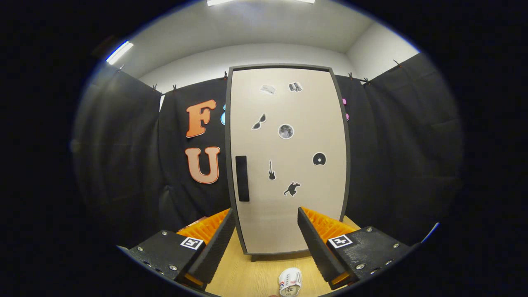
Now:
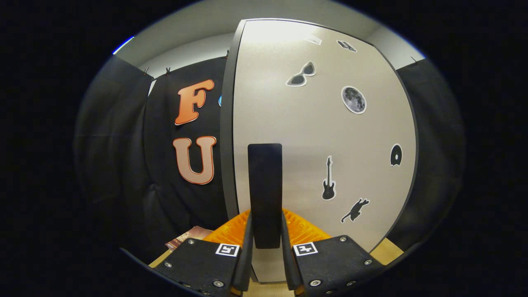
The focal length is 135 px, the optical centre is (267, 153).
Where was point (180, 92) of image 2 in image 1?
[188, 110]
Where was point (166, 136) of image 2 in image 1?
[178, 146]
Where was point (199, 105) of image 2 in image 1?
[206, 122]
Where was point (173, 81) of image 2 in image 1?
[181, 98]
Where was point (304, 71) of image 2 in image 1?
[260, 120]
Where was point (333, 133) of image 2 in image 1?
[273, 150]
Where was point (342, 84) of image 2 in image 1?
[280, 123]
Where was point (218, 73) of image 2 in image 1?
[218, 93]
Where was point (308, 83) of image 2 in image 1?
[261, 127]
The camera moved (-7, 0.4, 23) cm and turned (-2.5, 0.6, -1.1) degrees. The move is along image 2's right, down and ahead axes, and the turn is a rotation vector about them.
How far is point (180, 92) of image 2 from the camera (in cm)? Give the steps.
In image 1: (188, 110)
Lens distortion: too large to triangulate
Estimated depth: about 71.8 cm
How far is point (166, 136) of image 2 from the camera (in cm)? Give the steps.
In image 1: (178, 146)
Lens distortion: too large to triangulate
Estimated depth: about 74.3 cm
